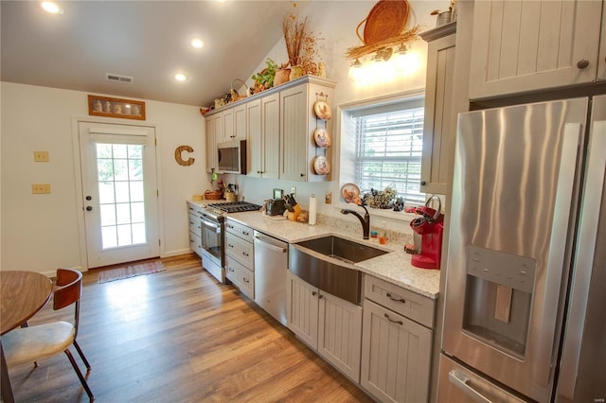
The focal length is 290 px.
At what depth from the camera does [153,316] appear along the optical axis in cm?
297

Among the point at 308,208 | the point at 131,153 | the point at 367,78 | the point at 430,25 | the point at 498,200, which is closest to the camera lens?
the point at 498,200

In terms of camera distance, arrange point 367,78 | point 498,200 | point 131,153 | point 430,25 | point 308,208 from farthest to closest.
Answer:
point 131,153, point 308,208, point 367,78, point 430,25, point 498,200

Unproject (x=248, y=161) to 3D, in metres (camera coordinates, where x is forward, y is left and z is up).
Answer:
(3.79, 0.71, 0.52)

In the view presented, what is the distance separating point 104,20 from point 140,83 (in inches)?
42.3

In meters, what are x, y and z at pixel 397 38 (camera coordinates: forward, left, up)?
(2.23, -0.72, 1.25)

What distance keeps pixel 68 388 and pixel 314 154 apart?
8.56 feet

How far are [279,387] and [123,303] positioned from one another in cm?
218

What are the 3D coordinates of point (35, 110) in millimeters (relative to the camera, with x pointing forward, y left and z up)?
(3617, 3313, 1132)

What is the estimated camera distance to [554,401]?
1089 mm

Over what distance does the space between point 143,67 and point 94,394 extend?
11.4ft

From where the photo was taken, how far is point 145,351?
2432 mm

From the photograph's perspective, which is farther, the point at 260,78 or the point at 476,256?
the point at 260,78

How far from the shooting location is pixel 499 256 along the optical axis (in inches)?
45.3

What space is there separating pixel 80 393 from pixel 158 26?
336cm

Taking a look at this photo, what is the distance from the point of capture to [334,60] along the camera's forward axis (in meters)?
2.88

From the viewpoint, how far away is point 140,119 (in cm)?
432

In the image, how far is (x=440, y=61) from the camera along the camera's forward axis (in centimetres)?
166

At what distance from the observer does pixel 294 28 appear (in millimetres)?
3215

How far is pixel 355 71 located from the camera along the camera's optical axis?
2.60 m

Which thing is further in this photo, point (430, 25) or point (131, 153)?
point (131, 153)

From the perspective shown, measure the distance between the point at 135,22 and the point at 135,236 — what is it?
9.63ft

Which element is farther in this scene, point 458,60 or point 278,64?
point 278,64
